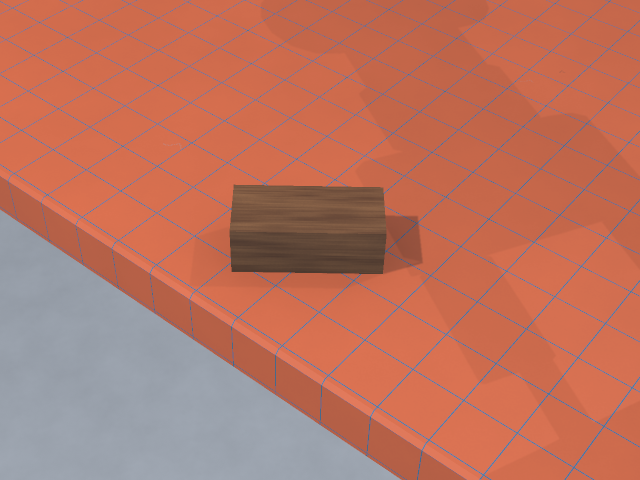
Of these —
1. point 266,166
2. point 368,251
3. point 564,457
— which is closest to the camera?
point 564,457

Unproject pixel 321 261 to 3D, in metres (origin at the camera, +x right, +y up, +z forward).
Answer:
(0.001, -0.009, 0.432)

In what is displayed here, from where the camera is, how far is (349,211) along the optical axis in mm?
431

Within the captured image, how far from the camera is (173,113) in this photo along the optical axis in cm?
51.8

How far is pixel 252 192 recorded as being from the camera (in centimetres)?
43.9

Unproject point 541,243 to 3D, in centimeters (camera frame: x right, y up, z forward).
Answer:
(10.0, -0.2, 45.4)

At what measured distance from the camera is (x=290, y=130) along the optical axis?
0.510m

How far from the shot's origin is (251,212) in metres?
0.429

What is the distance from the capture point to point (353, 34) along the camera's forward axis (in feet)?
1.890

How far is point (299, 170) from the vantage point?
487mm

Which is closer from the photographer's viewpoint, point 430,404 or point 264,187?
point 430,404

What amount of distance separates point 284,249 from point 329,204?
0.028m

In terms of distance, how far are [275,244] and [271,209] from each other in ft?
0.052

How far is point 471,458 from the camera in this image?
1.215ft

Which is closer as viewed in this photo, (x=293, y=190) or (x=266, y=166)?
(x=293, y=190)

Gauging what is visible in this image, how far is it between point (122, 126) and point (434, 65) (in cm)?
17.3

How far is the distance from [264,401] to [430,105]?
84.2 centimetres
